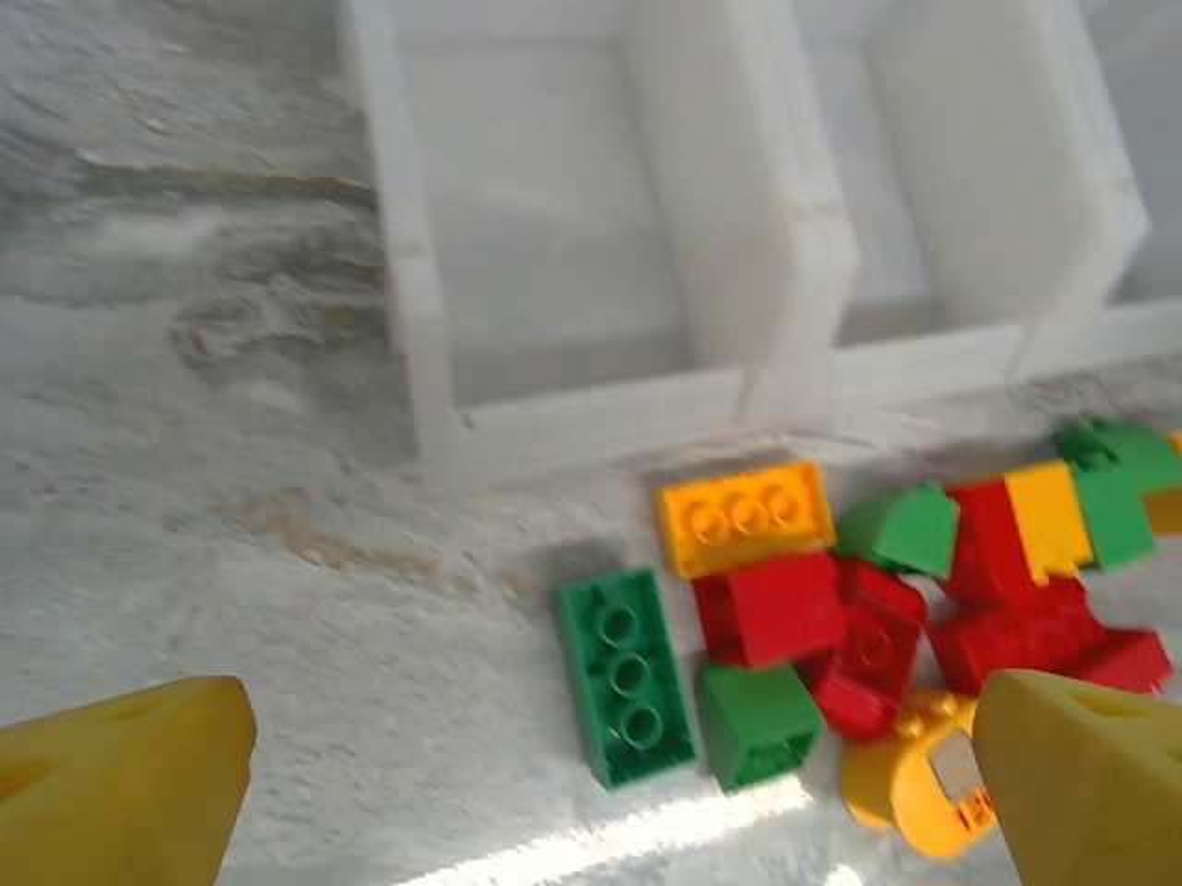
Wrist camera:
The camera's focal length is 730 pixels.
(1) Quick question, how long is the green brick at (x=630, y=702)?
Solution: around 63 mm
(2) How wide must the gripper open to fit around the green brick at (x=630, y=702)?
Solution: around 34 mm
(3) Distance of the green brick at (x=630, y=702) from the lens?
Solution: around 231 mm
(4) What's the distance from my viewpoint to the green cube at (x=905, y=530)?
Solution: around 256 mm
